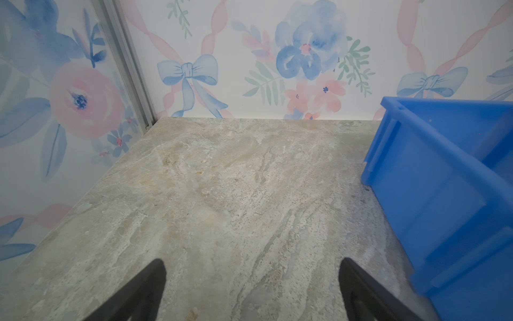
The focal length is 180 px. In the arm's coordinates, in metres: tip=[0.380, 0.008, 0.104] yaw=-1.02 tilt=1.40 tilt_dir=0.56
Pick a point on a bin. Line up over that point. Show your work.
Bin: at (437, 174)
Spot straight below the gripper: below the image
Gap right in the image ~ 0.158 m
Gap up in the image ~ 0.070 m
Image right, in the arm's axes = (cos(yaw), sin(yaw)) = (cos(-1.02), sin(-1.02)) = (0.523, -0.852)
Image up, in the arm's axes = (-sin(yaw), cos(yaw)) = (0.852, 0.523)
Move = gap right * image right + gap up * image up = 0.158 * (0.523, -0.852) + 0.070 * (0.852, 0.523) = (0.142, -0.098) m
Goal = tip + move = (0.380, 0.008) + (0.142, -0.098) = (0.522, -0.090) m
Length of the move = sqrt(0.142**2 + (-0.098)**2) = 0.173 m
Lined up before the move (within 0.02 m)? 0.173 >= 0.02, so no
